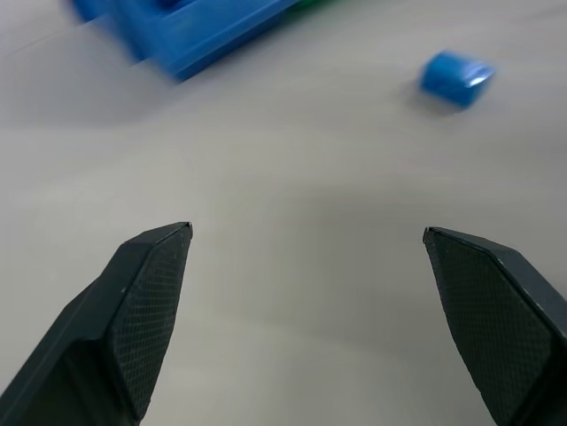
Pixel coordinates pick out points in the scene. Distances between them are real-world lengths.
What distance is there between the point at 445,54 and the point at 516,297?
170mm

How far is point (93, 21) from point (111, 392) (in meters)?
0.346

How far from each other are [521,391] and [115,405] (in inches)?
2.91

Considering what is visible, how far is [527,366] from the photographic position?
61mm

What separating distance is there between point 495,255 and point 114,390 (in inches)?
3.08

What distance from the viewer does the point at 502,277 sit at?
67 millimetres

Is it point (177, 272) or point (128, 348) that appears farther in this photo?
point (177, 272)

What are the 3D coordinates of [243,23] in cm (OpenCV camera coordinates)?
(-2.5, -11.7, 21.3)

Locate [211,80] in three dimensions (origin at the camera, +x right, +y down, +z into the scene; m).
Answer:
(-0.048, -0.089, 0.231)

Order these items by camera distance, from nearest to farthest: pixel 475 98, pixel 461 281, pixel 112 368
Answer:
1. pixel 112 368
2. pixel 461 281
3. pixel 475 98

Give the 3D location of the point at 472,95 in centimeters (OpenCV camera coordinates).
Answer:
(9.9, -6.2, 18.0)

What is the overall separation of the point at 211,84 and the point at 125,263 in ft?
0.609

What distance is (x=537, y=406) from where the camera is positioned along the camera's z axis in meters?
0.060

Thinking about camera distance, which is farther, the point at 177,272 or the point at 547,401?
the point at 177,272

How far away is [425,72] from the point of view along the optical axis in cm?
19.1

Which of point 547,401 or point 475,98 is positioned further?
point 475,98

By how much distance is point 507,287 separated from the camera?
0.066 m

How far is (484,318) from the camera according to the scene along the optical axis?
0.073 meters

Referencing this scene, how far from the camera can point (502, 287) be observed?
0.067m

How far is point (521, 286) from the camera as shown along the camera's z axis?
0.211ft

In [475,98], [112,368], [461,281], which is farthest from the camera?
[475,98]

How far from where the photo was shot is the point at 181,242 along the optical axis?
0.303 ft

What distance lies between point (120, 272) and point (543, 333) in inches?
2.98
